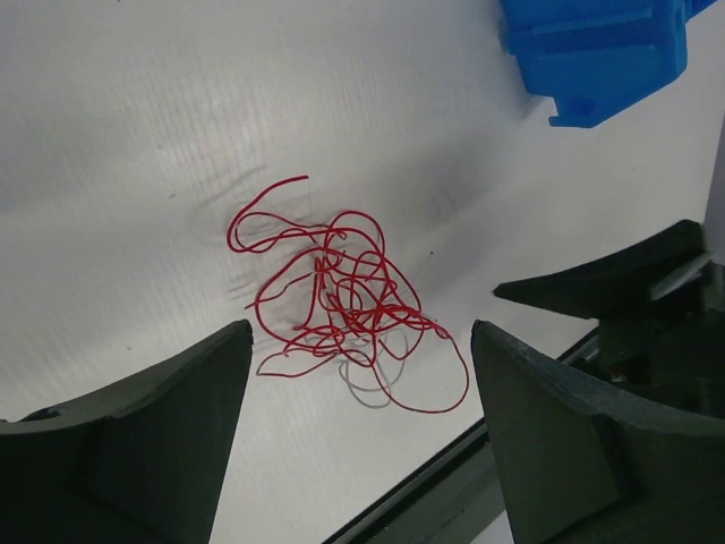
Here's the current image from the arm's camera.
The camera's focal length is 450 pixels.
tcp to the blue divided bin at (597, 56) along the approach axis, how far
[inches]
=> I'd say 7.8 inches.
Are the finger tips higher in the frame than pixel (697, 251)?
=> No.
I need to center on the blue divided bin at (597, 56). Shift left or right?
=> Right for the blue divided bin at (597, 56).
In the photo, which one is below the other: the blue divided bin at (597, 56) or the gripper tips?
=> The gripper tips appear below the blue divided bin at (597, 56) in the photo.
